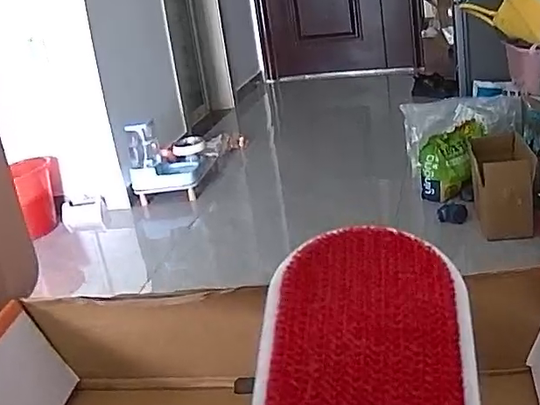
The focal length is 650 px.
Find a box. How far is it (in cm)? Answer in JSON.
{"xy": [505, 164], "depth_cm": 199.3}
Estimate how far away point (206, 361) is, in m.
0.37
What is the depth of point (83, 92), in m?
2.44
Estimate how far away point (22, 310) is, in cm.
35.9
